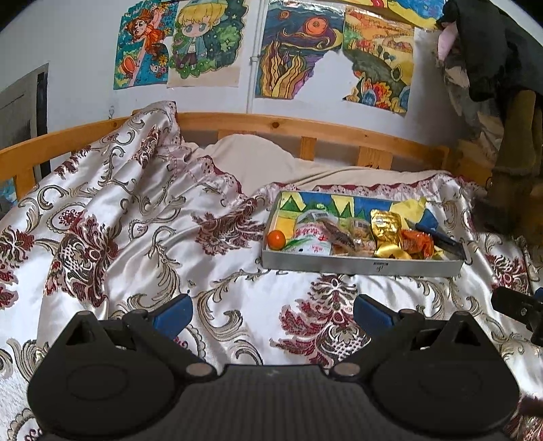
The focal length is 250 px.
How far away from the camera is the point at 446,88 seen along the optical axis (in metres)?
0.598

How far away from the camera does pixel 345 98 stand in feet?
2.336

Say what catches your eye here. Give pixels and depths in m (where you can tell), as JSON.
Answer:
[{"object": "satin bedspread", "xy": [129, 237]}, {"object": "small orange fruit", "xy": [276, 239], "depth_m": 0.417}, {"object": "wooden bed rail", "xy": [305, 131], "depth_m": 0.714}, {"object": "orange wrapper", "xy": [417, 243], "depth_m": 0.360}, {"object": "white-and-red packet", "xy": [311, 236], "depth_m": 0.411}, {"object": "shallow grey box", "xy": [360, 266], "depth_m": 0.363}]

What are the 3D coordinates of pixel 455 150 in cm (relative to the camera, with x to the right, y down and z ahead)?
(63.0, -29.8, 66.8)

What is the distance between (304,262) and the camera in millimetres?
373

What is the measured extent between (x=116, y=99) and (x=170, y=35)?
31.7cm

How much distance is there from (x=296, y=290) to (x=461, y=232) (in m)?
0.404

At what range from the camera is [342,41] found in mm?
615

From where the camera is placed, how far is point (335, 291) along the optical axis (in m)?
0.333

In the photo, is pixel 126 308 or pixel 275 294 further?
pixel 275 294

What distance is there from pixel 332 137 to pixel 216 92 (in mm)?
407

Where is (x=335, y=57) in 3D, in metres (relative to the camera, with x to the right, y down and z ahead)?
(0.199, -0.578, 0.646)

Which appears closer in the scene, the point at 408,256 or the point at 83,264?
the point at 83,264

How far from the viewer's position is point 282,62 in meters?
0.666

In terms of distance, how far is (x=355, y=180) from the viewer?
0.658 m

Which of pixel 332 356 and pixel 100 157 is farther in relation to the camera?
pixel 100 157

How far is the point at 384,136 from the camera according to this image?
2.300ft

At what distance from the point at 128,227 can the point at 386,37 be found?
3.067ft
